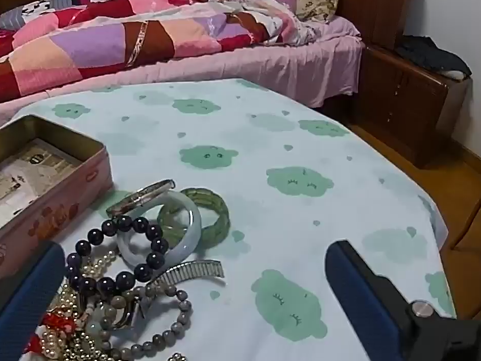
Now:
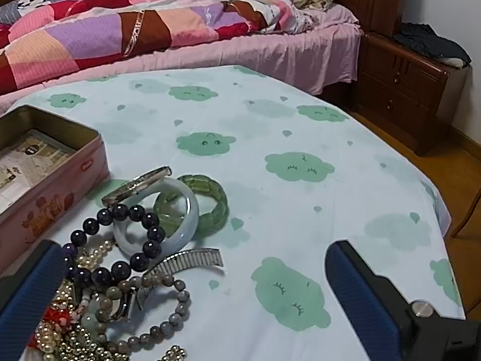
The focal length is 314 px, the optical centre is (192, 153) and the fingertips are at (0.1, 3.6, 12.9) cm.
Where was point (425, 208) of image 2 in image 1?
[422, 221]
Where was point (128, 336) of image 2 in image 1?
[131, 344]
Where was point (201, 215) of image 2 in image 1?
[203, 228]
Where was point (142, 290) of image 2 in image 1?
[145, 299]
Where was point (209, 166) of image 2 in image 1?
[211, 179]
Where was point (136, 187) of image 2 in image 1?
[140, 199]
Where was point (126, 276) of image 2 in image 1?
[130, 286]
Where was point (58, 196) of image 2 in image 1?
[63, 206]
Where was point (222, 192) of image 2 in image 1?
[224, 205]
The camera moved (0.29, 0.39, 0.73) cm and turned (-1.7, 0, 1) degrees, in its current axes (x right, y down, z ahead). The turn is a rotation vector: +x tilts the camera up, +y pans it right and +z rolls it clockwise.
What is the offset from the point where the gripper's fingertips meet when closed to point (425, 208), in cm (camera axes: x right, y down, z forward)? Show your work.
Same point in image 1: (422, 221)
Lens distortion: too large to triangulate
Depth by eye ≈ 23.7 cm
Right of the camera ≈ 22.5 cm
Down from the camera ≈ 5.2 cm
From the fingertips = (right, down, depth) - fingertips = (22.5, 5.2, 23.7) - (0.1, 3.6, 12.9) = (22.4, 1.6, 10.8) cm
Between the fingers? no
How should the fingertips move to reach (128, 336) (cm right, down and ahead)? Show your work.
Same point in image 1: (131, 344)
Lens distortion: too large to triangulate
Depth by eye ≈ 17.7 cm
Right of the camera ≈ -4.2 cm
Down from the camera ≈ 11.9 cm
From the fingertips = (right, down, depth) - fingertips = (-4.2, 11.9, 17.7) - (0.1, 3.6, 12.9) = (-4.3, 8.3, 4.8) cm
Between the fingers? no
